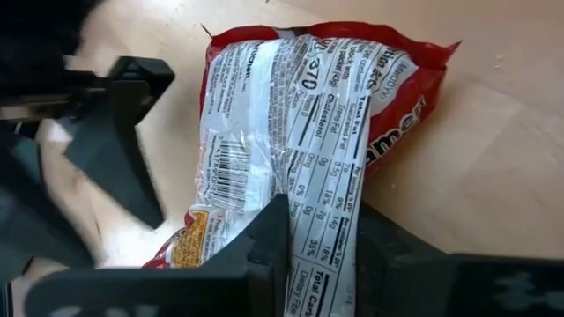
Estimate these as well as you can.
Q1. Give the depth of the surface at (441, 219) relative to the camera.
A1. 9.4 cm

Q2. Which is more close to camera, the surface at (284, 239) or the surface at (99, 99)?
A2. the surface at (284, 239)

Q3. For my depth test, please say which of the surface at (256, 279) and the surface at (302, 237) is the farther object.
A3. the surface at (302, 237)

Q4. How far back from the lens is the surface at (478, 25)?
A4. 10.0 cm

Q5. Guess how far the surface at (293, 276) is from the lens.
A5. 9.0 cm

